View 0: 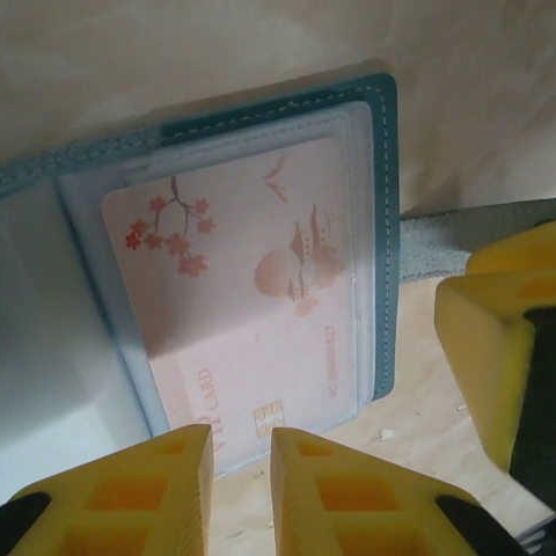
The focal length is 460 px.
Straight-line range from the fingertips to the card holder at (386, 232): 2.8 inches.
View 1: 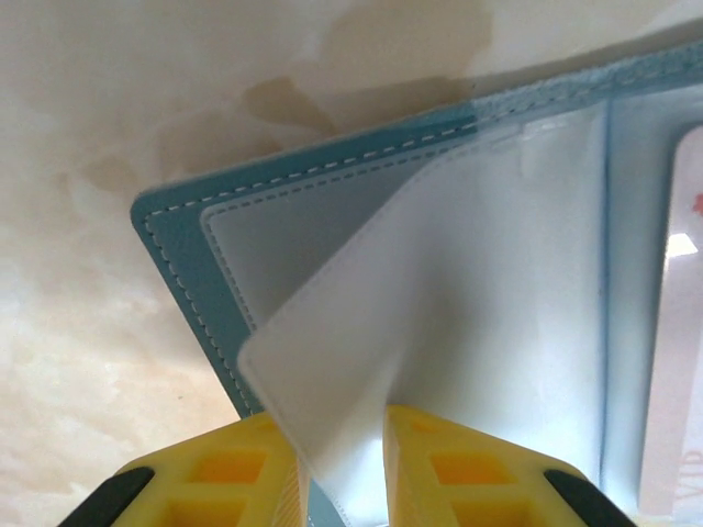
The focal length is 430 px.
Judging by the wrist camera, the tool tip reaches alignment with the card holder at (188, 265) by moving up.
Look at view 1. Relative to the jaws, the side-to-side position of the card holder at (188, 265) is 1.3 inches left.
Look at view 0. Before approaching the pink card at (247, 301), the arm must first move 0.0 inches right and 0.7 inches up.
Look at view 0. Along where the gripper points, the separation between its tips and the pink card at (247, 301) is 1.2 inches.
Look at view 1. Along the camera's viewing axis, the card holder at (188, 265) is 3.4 inches out.
